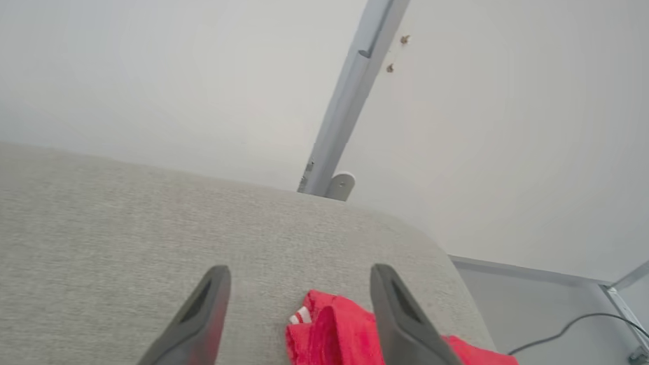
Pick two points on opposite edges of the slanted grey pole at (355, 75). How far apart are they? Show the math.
Physical size ≈ 5.3 cm
Edge pixels: (341, 69), (374, 83)
Apparent size = sqrt((374 - 341)^2 + (83 - 69)^2) = 36 px
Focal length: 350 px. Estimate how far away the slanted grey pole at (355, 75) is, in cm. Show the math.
Depth = focal length * physical size / apparent size = 350 * 5.3 / 36 = 51.5 cm
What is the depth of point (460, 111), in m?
0.568
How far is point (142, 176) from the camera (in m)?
0.321
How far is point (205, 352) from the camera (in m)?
0.082
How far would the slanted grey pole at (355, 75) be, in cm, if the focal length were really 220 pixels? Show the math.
Depth = focal length * physical size / apparent size = 220 * 5.3 / 36 = 32.4 cm
